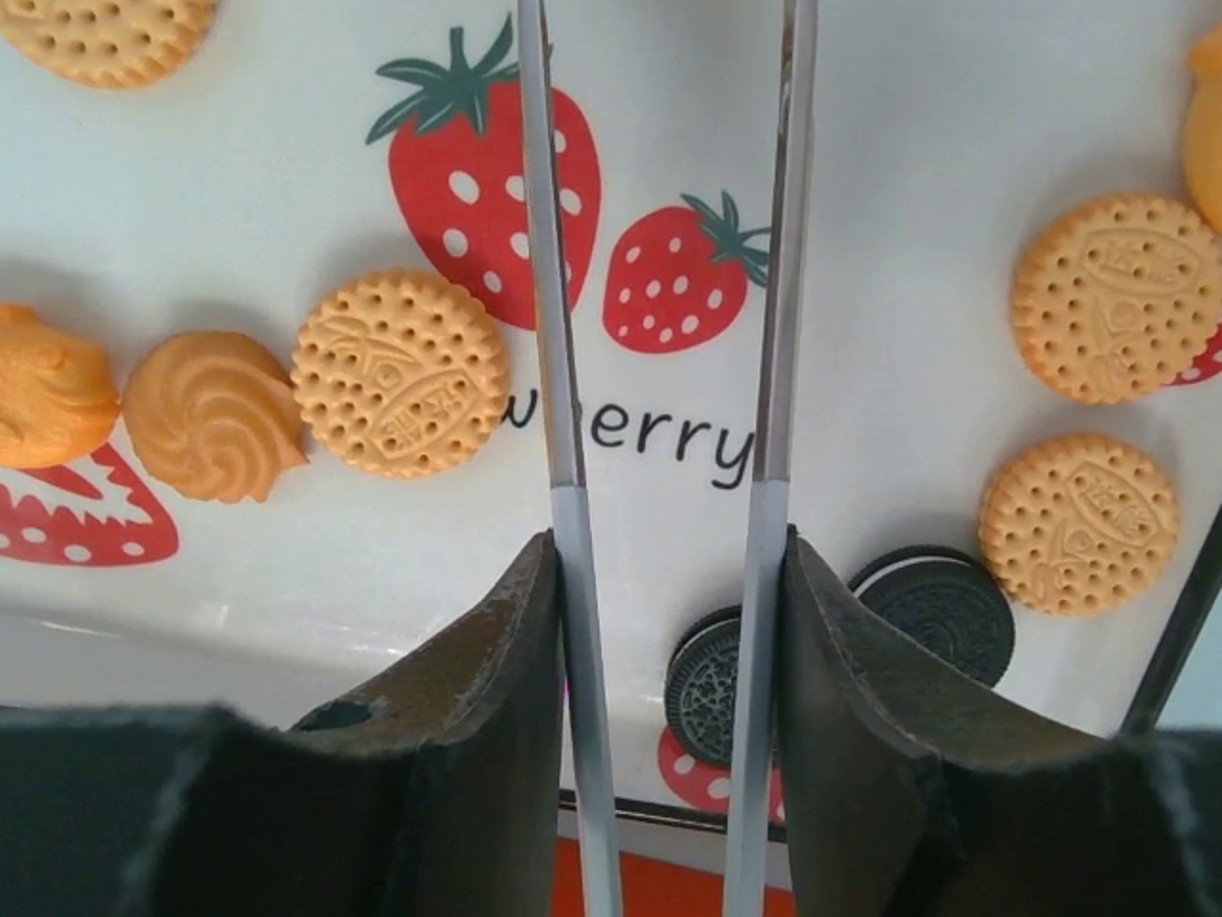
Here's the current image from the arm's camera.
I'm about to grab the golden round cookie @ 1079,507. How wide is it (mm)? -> 49 mm
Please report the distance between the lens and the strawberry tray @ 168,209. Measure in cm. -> 18.0 cm
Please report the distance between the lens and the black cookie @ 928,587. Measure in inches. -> 8.2 in
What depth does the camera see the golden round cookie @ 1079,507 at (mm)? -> 202 mm
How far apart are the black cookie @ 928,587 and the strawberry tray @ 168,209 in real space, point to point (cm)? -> 19.8 cm
